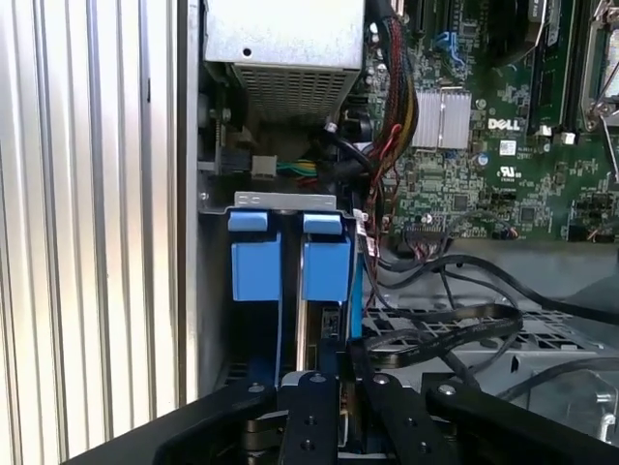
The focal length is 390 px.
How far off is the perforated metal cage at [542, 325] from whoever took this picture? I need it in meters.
0.287 meters.
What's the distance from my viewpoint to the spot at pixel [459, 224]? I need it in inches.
12.3 inches.
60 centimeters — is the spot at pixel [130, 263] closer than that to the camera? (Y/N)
Y.
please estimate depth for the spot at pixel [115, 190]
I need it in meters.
0.306 meters.
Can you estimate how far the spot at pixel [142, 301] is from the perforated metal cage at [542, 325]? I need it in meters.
0.317 meters.
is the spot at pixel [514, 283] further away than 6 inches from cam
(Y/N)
Y.
